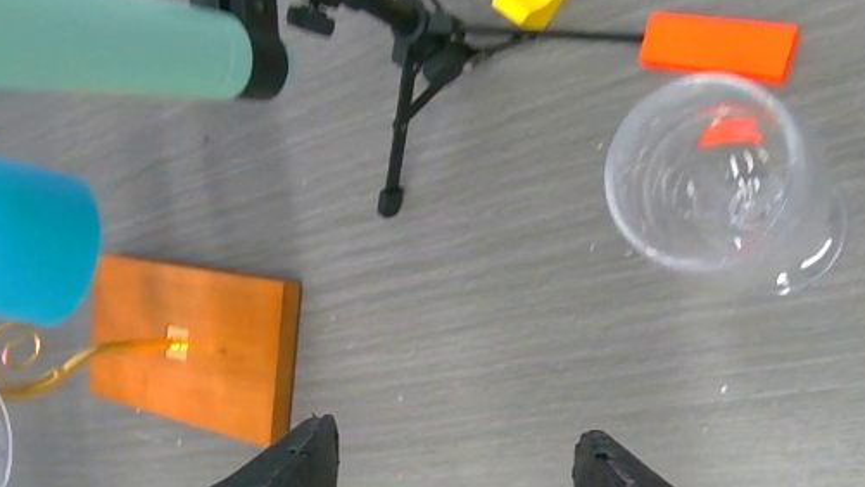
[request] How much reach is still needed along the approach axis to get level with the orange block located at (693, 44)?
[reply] Measured along the approach axis, the fingertips are short of the orange block located at (693, 44) by 28.7 cm.
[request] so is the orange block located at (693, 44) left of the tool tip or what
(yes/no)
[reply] No.
